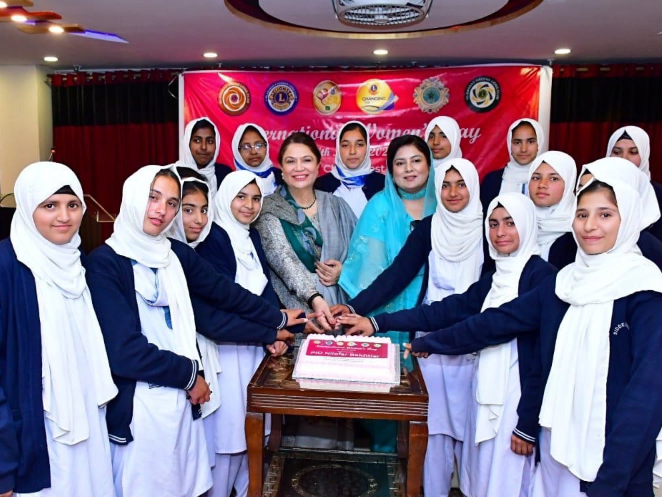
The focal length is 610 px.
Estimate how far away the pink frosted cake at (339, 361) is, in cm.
188.9
